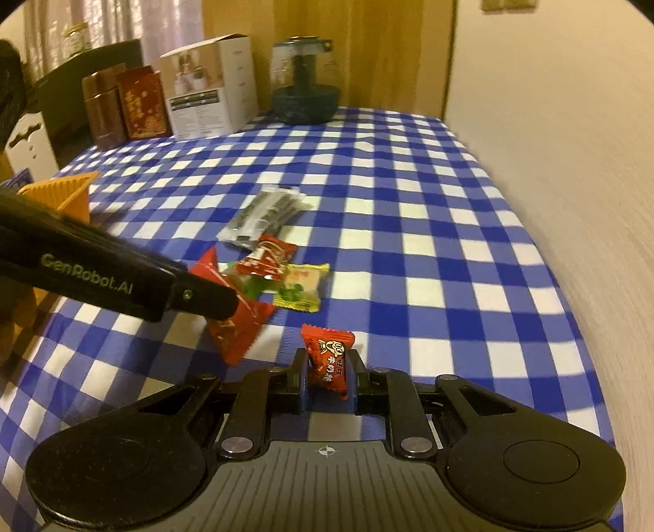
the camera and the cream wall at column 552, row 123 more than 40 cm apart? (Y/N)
N
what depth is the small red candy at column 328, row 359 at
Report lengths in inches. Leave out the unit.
5.5
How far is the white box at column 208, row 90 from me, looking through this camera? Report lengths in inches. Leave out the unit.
16.6
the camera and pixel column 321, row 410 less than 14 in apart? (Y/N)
Y
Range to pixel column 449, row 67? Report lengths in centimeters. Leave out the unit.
47.0
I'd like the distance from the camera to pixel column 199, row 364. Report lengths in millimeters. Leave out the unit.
177
